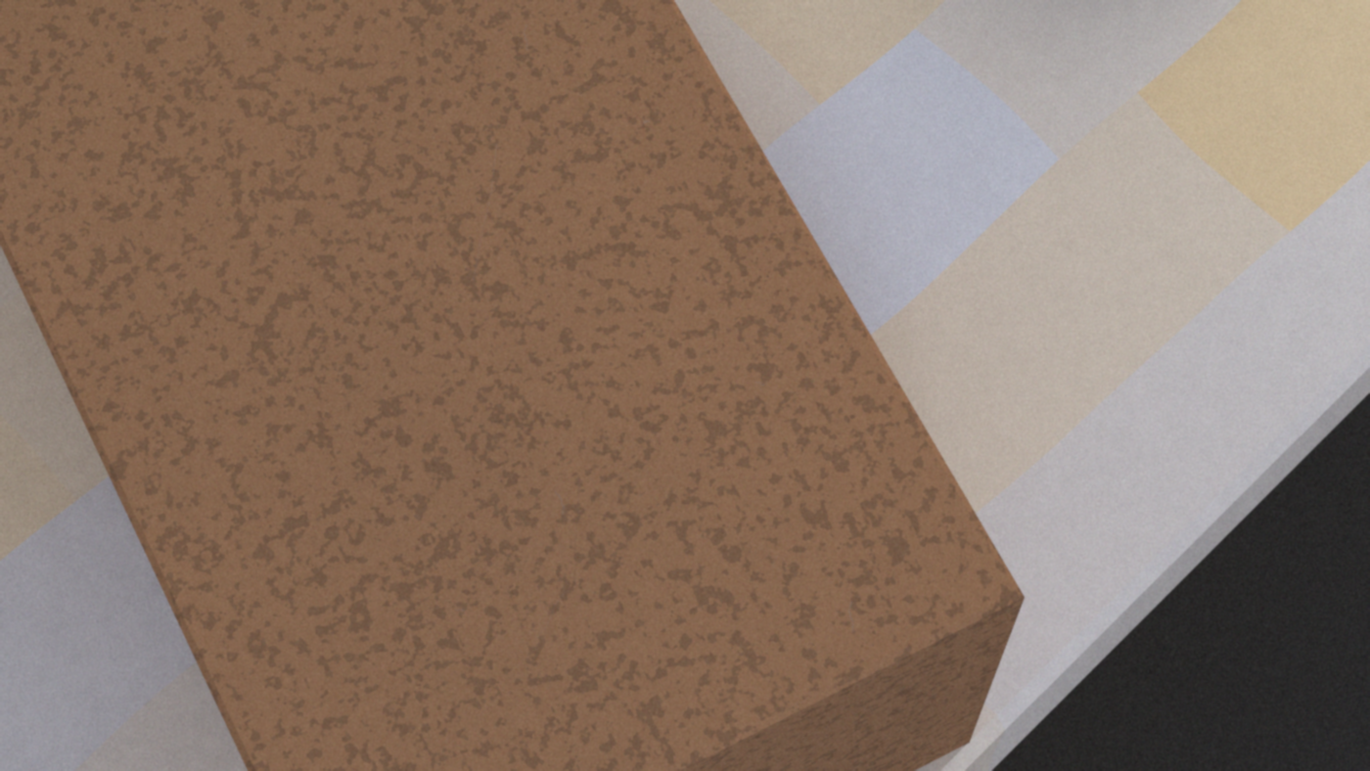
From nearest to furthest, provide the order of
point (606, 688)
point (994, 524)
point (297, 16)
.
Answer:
1. point (606, 688)
2. point (297, 16)
3. point (994, 524)

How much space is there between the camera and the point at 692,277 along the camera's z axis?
0.33m

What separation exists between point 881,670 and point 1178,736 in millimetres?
734

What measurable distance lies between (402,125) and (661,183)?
0.103 feet

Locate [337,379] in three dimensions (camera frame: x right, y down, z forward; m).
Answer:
(-0.039, -0.001, 0.323)

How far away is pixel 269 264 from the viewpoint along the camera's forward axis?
0.33 metres

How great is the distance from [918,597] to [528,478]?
0.04 meters

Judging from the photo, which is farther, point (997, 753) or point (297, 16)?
point (997, 753)

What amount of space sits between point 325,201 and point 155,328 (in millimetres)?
25

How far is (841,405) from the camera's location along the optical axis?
322 millimetres

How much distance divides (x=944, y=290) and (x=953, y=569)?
9.0cm

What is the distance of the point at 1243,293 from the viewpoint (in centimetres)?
39.8

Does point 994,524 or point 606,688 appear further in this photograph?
point 994,524

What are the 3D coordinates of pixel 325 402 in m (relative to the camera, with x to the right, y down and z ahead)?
(-0.041, 0.002, 0.322)

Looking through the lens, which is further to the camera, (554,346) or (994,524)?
(994,524)

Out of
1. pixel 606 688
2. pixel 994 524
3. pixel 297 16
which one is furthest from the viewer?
pixel 994 524

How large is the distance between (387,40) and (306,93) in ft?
0.04

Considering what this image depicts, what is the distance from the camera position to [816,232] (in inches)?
15.80

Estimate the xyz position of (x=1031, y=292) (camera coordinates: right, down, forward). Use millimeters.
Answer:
(48, -13, 398)

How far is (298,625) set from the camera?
31.2cm

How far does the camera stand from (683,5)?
41.5cm

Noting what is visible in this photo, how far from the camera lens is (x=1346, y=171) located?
15.96 inches

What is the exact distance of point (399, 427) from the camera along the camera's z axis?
321 millimetres
